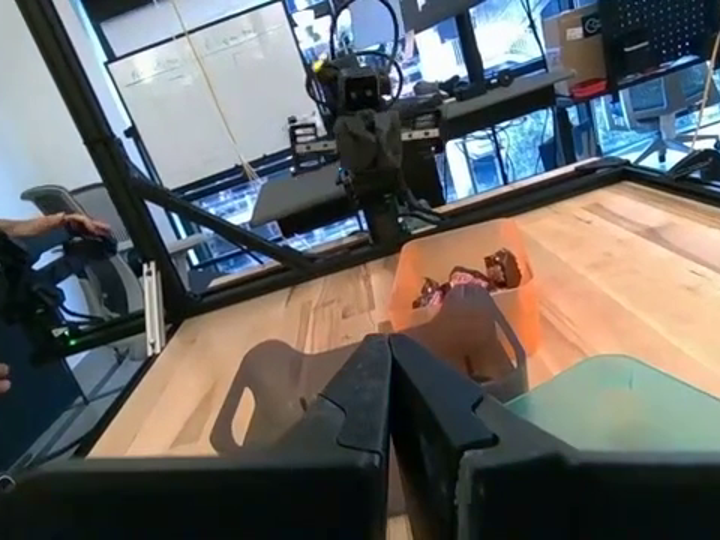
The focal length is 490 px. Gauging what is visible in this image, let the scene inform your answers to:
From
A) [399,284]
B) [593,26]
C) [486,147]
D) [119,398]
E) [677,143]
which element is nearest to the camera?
[399,284]

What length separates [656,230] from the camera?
556mm

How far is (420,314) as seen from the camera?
0.397m

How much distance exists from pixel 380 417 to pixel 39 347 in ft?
3.004

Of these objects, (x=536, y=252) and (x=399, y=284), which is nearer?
(x=399, y=284)

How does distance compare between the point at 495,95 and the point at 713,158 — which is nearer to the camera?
the point at 713,158

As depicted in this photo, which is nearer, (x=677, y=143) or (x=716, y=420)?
(x=716, y=420)

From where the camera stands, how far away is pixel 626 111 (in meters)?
3.147

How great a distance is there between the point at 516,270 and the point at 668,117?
3.359 m

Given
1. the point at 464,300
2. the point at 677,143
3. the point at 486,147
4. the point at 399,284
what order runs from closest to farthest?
the point at 464,300 < the point at 399,284 < the point at 486,147 < the point at 677,143

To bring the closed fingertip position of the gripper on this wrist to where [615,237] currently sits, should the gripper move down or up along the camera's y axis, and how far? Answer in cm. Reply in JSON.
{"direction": "up", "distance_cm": 5.7}

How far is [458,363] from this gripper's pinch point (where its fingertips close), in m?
0.307

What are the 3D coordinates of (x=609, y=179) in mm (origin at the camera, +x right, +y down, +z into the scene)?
(379, -138, 746)

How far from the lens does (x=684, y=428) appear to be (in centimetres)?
24.8

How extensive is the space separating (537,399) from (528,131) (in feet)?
9.317

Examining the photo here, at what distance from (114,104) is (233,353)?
9.927 ft

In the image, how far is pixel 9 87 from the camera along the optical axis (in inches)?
101.95

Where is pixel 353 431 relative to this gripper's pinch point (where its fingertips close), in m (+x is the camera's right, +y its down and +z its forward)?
(-0.009, 0.002, -0.046)

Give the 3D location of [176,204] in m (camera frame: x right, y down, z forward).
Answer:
(-0.278, -0.098, 0.728)

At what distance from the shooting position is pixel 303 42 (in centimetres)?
308.6

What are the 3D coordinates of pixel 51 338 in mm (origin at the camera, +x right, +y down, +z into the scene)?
(-519, 115, 799)

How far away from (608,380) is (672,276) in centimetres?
24.1

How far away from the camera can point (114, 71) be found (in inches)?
117.26

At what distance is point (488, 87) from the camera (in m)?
1.191

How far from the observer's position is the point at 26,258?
2.356 ft

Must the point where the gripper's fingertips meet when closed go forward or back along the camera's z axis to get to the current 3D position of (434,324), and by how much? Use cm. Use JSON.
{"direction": "forward", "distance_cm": 27.9}

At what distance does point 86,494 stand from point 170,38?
342.8cm
